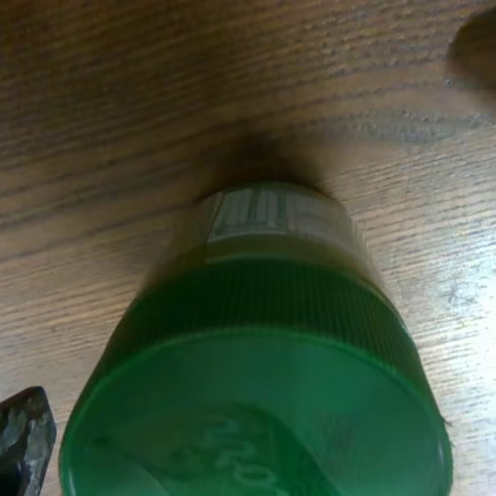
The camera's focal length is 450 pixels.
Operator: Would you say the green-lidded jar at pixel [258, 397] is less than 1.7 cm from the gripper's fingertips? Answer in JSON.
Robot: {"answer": false}
